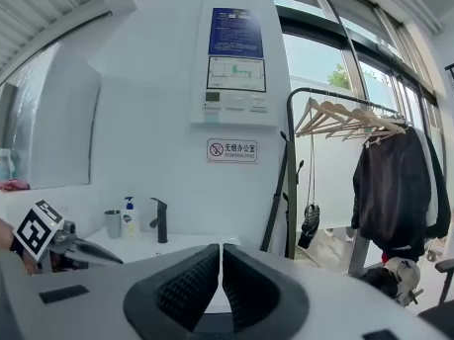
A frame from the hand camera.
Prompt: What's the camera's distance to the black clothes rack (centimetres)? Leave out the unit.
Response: 62.9

